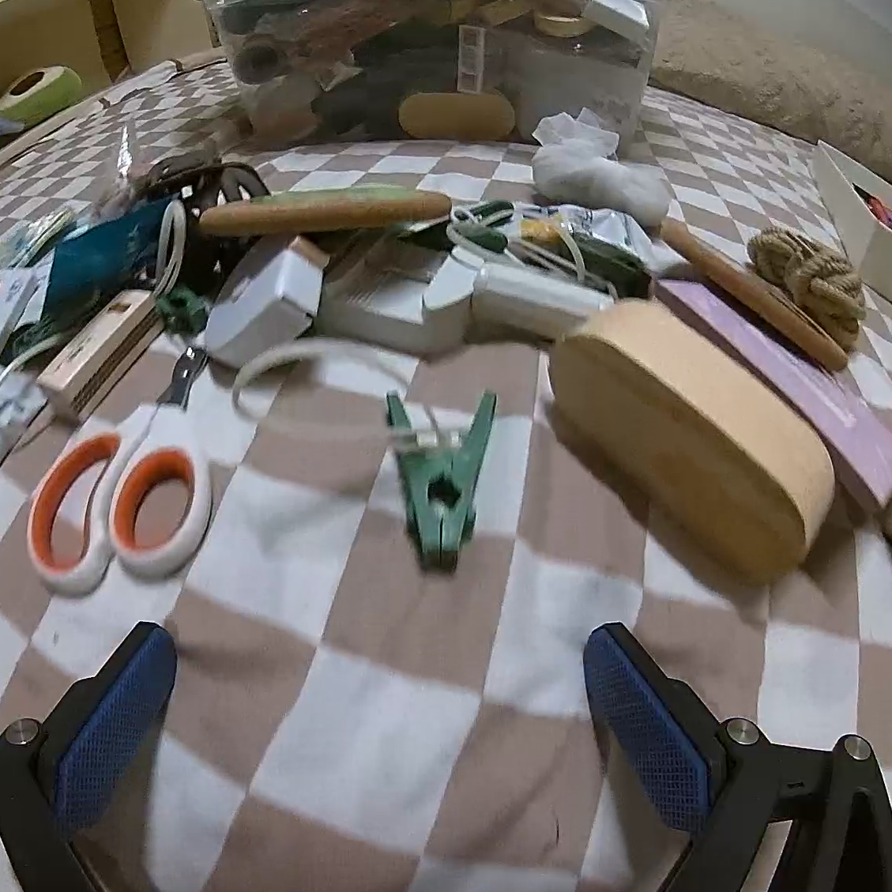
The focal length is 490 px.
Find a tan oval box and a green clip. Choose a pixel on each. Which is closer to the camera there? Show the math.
Tan oval box: pixel (713, 445), depth ≈ 9.2 cm
Green clip: pixel (440, 480), depth ≈ 12.1 cm
Comparison: 9.2 < 12.1
Closer: tan oval box
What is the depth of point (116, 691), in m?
0.08
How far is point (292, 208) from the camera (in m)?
0.14
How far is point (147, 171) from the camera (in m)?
0.19
